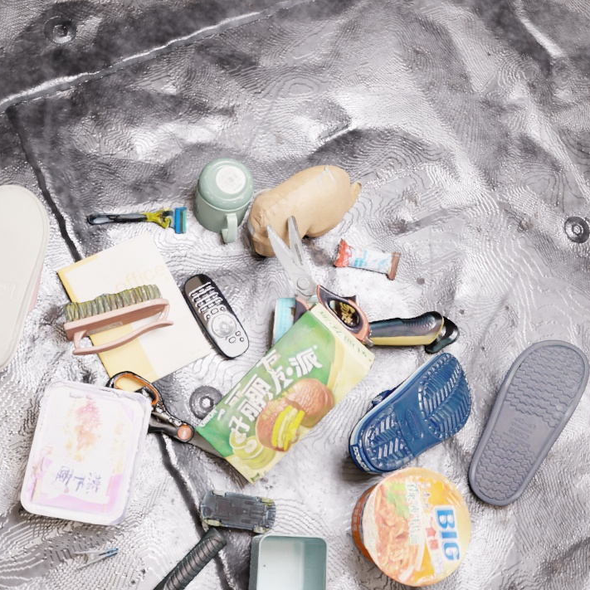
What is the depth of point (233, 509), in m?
1.028
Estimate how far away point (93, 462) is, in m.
0.968
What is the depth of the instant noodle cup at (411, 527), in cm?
104.8
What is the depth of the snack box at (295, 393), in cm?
102.4
